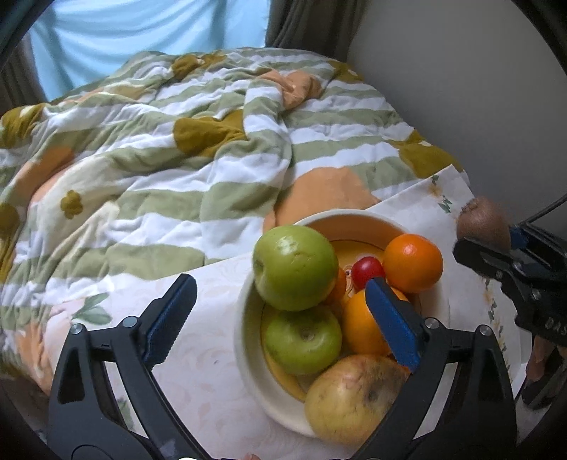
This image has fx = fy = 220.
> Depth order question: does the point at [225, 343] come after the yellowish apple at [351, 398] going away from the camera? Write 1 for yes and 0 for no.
1
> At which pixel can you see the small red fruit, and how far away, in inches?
[369, 271], 6.6 inches
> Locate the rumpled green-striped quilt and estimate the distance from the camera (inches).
[177, 142], 16.7 inches
